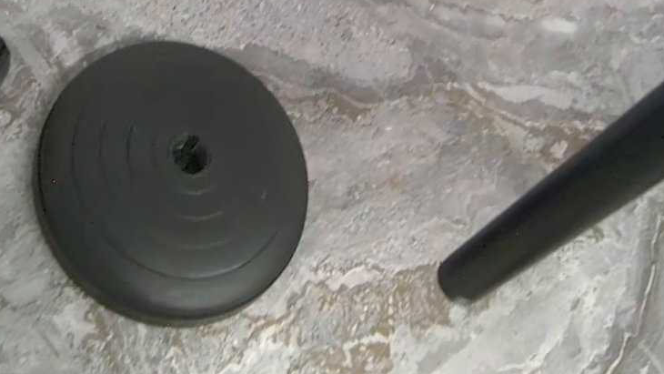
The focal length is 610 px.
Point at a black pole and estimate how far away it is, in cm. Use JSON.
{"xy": [598, 189], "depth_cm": 14.2}
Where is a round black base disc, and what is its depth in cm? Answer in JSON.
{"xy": [174, 185], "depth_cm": 23.9}
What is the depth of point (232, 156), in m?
0.26
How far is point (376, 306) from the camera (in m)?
0.27
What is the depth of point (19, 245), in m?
0.23
